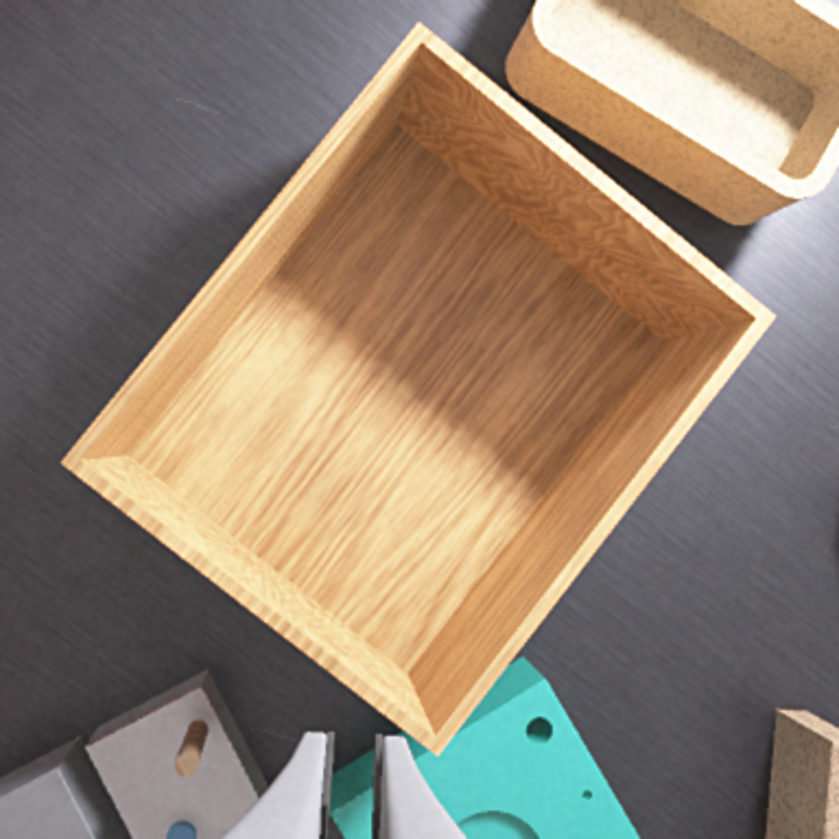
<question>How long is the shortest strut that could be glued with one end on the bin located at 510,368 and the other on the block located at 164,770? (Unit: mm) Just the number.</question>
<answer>49</answer>
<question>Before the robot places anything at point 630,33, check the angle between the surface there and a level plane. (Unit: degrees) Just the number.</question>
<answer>0</answer>
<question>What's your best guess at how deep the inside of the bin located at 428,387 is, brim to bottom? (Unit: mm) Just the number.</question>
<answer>101</answer>
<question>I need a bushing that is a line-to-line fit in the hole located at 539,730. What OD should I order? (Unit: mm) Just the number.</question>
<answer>11</answer>
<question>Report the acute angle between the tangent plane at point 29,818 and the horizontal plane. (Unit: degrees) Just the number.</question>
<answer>0</answer>
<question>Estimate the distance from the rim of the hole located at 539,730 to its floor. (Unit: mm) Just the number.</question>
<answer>15</answer>
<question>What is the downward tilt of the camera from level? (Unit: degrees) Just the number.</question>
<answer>84</answer>
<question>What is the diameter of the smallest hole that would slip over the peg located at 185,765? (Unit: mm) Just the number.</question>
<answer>9</answer>
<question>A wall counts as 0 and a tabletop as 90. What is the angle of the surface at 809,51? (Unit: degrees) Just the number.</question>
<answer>0</answer>
